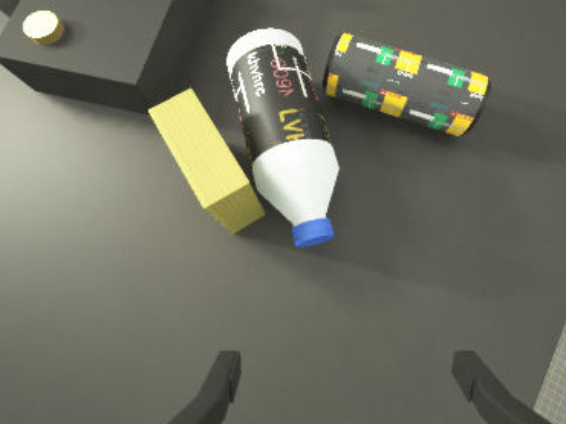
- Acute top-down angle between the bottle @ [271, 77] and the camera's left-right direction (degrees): 76
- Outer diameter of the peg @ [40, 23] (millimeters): 27
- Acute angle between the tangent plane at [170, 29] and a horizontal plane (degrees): 89
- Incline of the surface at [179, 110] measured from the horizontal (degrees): 0
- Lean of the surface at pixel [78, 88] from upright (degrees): 0
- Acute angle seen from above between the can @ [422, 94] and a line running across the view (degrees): 21
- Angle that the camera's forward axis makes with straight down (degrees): 16
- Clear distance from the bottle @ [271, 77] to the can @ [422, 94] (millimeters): 11
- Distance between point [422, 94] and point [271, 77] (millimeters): 122
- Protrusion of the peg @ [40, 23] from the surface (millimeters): 8
